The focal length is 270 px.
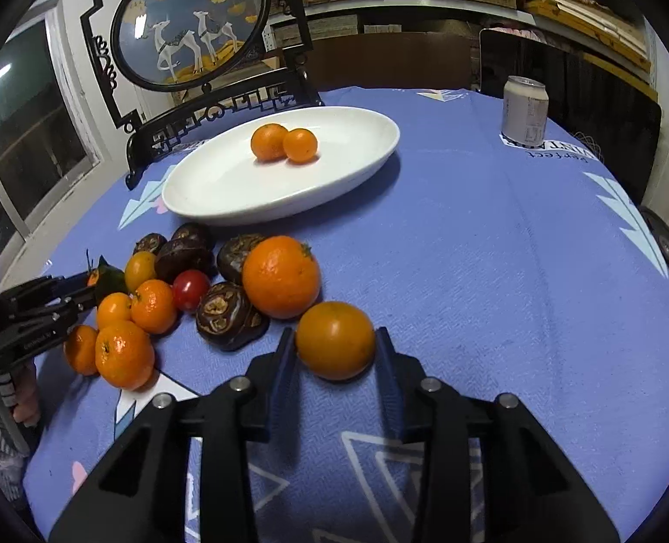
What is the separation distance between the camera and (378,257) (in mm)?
171

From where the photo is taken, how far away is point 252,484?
9.2 cm

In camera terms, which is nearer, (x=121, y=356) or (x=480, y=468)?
(x=480, y=468)

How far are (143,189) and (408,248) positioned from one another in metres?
0.41

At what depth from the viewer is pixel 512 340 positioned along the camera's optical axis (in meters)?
0.12

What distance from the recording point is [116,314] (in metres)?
0.14

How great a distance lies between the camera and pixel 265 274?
0.13m

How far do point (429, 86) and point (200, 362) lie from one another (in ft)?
3.71

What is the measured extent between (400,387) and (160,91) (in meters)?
0.55

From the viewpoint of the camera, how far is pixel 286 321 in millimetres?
151

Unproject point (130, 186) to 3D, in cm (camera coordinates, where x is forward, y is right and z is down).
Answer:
(36.0, -37.3, -15.4)

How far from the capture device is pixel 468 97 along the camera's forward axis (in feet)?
1.28

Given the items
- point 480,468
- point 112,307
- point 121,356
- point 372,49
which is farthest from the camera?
point 372,49

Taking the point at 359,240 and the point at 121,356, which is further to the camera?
the point at 359,240

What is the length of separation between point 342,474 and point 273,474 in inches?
1.29

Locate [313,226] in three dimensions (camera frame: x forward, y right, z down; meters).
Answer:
(0.201, -0.016, -0.034)

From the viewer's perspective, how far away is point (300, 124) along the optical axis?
1.069 ft

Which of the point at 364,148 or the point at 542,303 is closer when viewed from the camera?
the point at 542,303

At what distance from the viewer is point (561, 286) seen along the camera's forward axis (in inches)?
4.99

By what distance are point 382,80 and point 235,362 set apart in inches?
44.37

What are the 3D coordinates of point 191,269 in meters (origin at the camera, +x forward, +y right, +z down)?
(0.160, -0.096, -0.001)

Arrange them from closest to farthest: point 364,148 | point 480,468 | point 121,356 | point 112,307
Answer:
1. point 480,468
2. point 121,356
3. point 112,307
4. point 364,148

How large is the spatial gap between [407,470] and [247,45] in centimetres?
55.1
